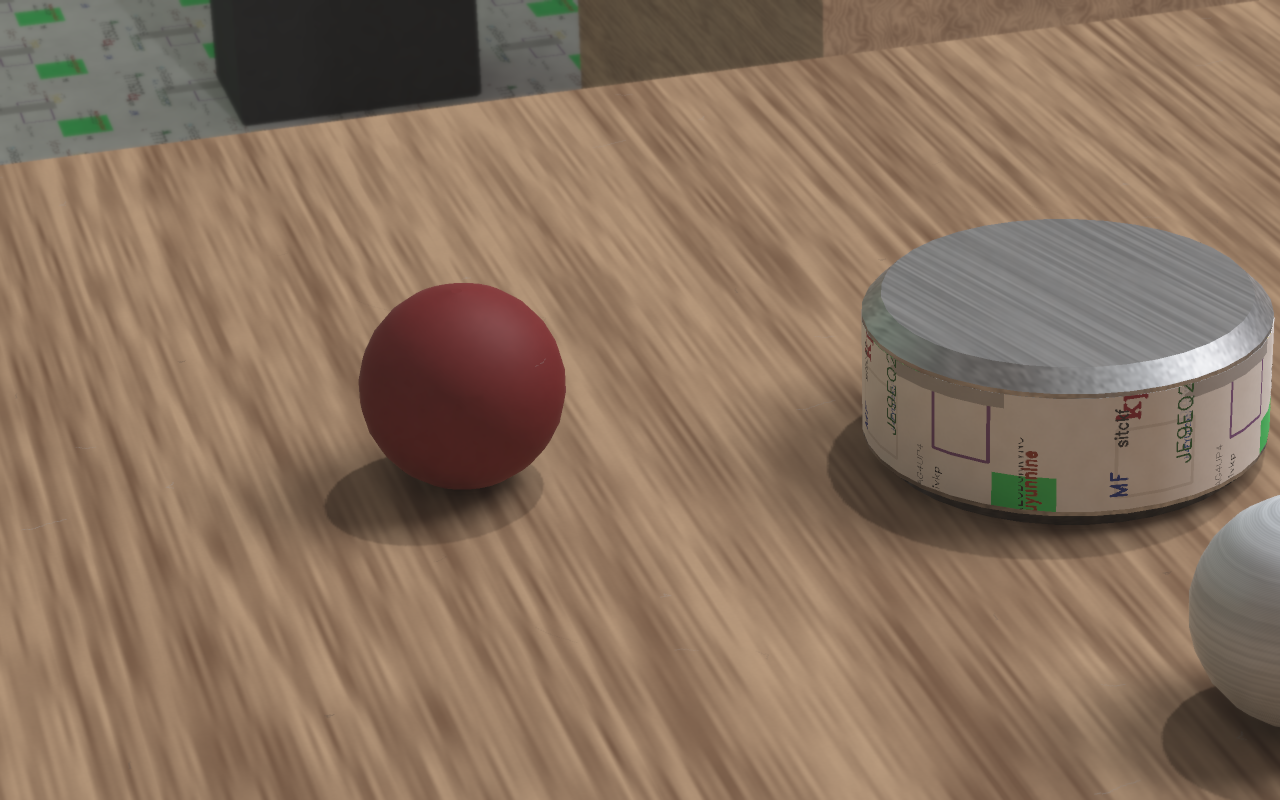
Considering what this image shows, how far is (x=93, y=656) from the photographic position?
689 millimetres

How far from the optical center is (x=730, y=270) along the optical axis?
2.783 feet

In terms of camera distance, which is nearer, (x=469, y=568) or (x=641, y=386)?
(x=469, y=568)

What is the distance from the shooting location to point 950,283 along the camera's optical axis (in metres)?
0.749

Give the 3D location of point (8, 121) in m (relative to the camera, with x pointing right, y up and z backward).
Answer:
(-0.618, 0.273, -3.516)

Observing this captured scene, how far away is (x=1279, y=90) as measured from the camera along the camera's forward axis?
945 millimetres

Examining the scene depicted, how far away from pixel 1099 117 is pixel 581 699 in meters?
0.321

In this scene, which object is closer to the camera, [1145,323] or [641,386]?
[1145,323]

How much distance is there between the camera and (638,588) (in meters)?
0.706

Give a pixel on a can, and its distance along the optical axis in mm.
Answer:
(1066, 370), 709 mm

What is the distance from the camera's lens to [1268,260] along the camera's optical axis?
843 millimetres

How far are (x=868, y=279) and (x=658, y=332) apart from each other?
0.056 meters

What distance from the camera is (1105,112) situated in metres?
0.934

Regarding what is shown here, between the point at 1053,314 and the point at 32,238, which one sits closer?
the point at 1053,314

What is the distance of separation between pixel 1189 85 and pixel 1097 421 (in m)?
0.262

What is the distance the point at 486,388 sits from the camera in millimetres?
723

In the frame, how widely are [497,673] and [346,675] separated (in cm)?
2.9

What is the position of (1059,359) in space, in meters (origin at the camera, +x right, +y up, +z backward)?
(0.083, 0.008, -0.713)
